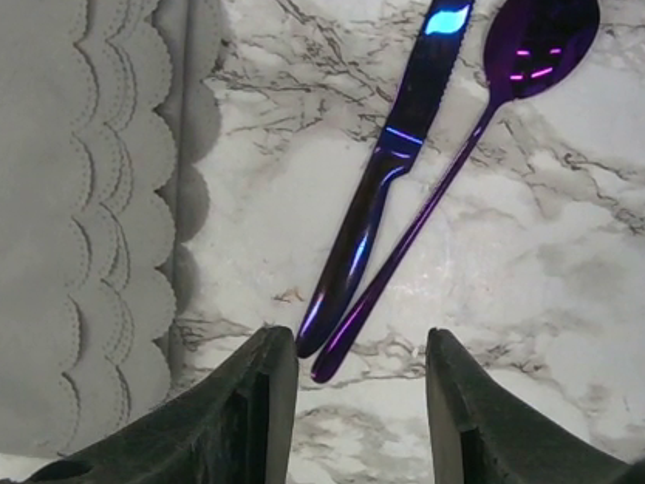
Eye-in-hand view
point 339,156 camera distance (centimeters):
30
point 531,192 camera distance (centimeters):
30
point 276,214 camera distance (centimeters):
31
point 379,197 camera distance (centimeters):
30
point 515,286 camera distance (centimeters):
31
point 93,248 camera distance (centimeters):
31
